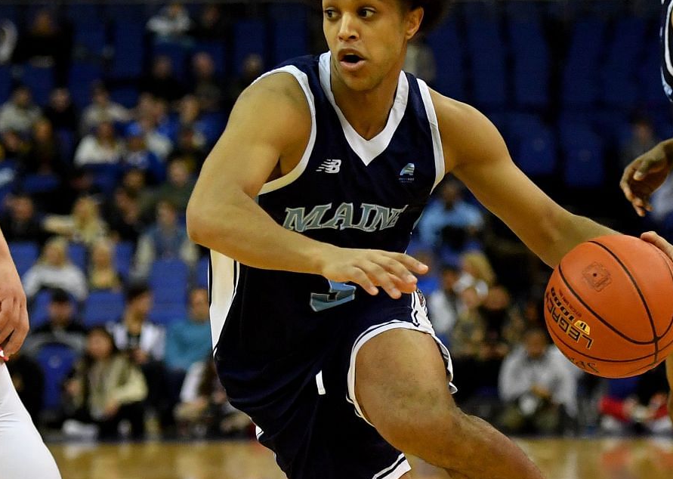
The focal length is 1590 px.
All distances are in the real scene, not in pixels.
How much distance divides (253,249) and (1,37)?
1312cm

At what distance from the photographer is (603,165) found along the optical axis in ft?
48.6

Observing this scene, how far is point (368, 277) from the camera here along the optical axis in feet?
10.0

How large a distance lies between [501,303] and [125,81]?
204 inches

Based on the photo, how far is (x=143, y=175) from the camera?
46.4 feet

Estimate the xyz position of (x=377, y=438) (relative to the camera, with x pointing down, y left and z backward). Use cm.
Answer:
(45, -9, -359)

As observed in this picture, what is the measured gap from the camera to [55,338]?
1225cm

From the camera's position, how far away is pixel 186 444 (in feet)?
37.6

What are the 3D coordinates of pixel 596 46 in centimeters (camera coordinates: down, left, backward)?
(-191, -258, -1585)

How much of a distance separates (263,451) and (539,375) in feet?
8.45

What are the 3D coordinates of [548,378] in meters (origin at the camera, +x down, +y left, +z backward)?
(1.07, -1.63, -12.22)

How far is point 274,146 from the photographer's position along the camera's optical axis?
3470 millimetres

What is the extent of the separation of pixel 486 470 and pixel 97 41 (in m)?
13.2

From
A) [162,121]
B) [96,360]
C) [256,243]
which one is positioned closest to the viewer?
[256,243]

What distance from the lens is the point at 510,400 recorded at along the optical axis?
12.2m

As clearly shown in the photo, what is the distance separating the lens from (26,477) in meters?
3.37

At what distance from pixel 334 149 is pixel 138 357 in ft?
28.5

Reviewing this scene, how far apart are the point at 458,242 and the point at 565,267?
9.97 m

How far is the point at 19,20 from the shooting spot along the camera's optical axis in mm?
16059

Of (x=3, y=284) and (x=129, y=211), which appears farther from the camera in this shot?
(x=129, y=211)

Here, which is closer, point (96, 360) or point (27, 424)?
point (27, 424)

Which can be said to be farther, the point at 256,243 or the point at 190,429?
the point at 190,429

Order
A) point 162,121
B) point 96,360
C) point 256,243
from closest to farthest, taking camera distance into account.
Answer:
1. point 256,243
2. point 96,360
3. point 162,121
